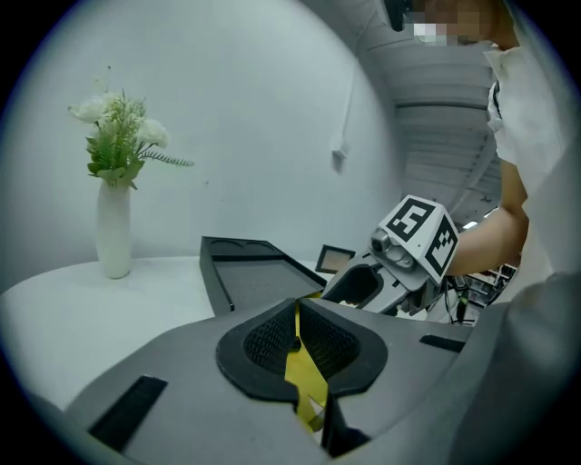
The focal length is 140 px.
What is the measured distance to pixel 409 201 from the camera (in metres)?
0.145

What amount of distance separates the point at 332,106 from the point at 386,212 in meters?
1.401

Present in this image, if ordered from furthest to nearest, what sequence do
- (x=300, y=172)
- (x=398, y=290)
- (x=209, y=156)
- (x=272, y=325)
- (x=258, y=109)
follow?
(x=300, y=172) > (x=258, y=109) > (x=209, y=156) > (x=398, y=290) > (x=272, y=325)

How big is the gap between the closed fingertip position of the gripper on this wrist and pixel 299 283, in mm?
167

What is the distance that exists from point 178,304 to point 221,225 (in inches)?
10.35

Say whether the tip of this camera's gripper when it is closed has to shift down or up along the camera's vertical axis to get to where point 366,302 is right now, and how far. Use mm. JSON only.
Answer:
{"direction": "down", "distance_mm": 30}

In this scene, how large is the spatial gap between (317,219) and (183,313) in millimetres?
625

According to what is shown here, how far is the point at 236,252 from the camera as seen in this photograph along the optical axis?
0.961 feet

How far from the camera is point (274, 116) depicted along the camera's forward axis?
39.5 cm

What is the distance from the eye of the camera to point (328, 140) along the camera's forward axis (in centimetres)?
58.0

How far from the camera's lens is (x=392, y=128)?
1100mm

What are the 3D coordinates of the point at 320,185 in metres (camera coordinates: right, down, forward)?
(0.127, -0.219, 0.630)

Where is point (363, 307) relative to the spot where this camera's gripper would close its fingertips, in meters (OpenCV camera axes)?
(0.074, 0.035, 0.029)

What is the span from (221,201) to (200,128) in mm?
217

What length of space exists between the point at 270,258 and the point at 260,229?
182 millimetres

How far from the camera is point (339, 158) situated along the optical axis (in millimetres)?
664

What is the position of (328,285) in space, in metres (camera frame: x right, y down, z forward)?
(0.056, 0.087, 0.209)

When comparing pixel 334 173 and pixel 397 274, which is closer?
pixel 397 274

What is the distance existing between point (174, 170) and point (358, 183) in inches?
37.85

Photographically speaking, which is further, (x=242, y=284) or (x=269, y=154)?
(x=269, y=154)

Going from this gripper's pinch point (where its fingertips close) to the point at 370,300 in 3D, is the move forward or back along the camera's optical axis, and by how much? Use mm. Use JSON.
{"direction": "forward", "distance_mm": 28}

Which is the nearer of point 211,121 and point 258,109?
point 211,121

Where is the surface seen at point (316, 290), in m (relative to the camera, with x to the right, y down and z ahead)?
(0.046, 0.117, 0.259)

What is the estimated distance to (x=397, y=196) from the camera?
1.713 m

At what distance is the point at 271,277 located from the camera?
26.3cm

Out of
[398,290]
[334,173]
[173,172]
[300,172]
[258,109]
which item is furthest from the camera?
[334,173]

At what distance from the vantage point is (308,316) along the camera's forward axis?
0.092m
